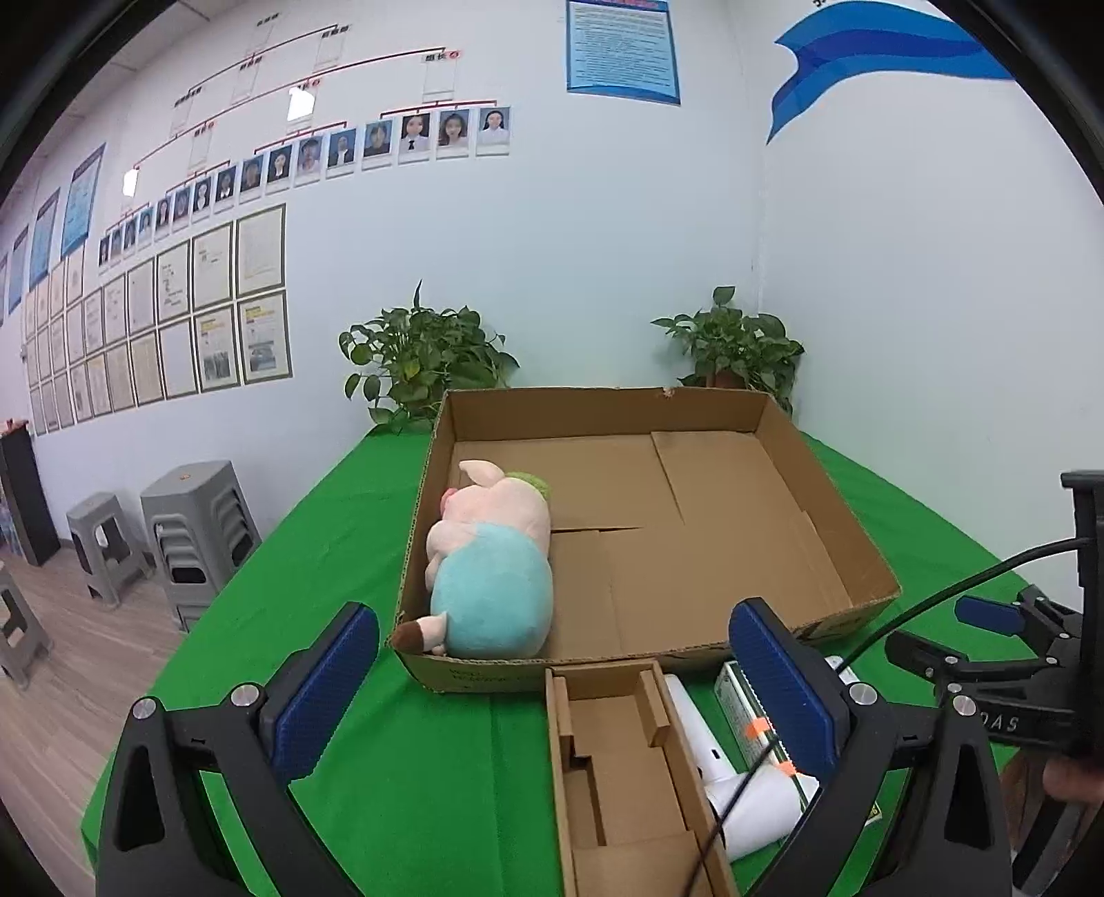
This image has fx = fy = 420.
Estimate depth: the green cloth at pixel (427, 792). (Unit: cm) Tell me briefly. Approximately 22.2 cm.
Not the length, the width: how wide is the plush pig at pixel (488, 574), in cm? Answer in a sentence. I'd estimate 10.4 cm.
